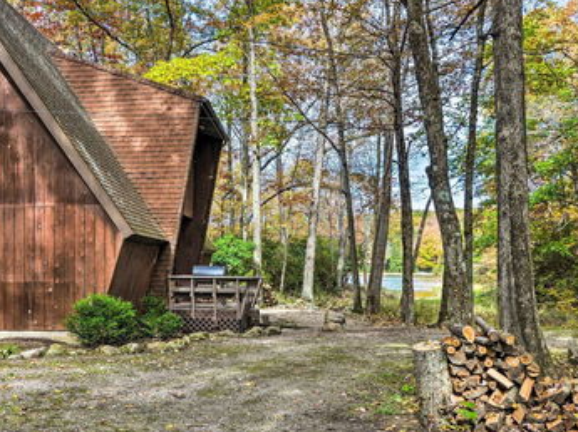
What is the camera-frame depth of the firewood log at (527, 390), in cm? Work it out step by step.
Edges: (530, 377), (523, 401)
Real size across the line of sight ≈ 24.8 cm
Size in pixels = √((530 − 523)² + (401 − 377)²) = 25 px
Focal length ≈ 620 px
Depth = focal length × real size / size in pixels = 620 × 24.8 / 25 = 615.0 cm
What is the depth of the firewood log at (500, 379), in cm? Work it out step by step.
Edges: (487, 369), (512, 387)
Real size across the line of sight ≈ 32.5 cm
Size in pixels = √((512 − 487)² + (387 − 369)²) = 31 px
Depth = focal length × real size / size in pixels = 620 × 32.5 / 31 = 650.0 cm
